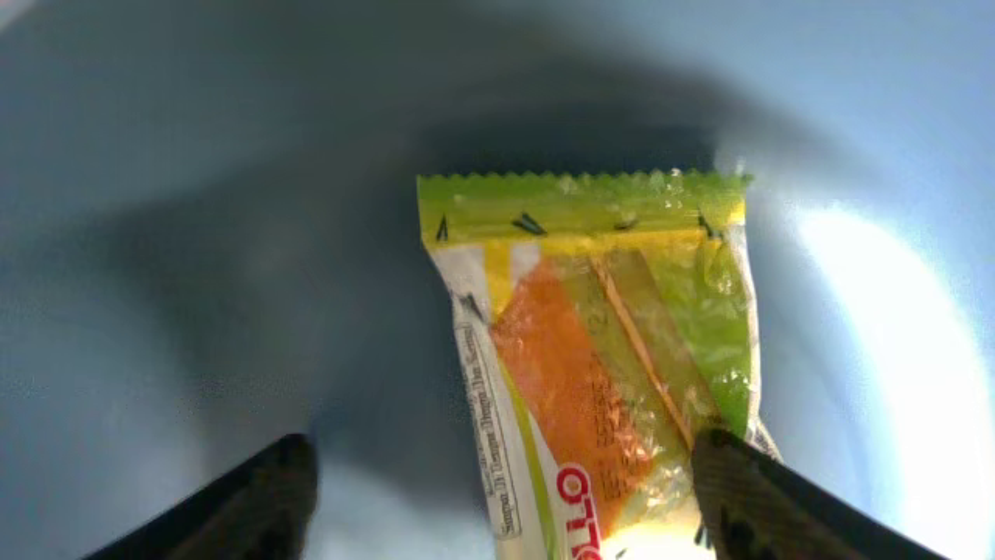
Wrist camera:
> In camera terms, does the TCP go up or down to point at the wrapper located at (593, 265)?
Up
> Determine if the wrapper is positioned left of the end effector. (Y/N)
N
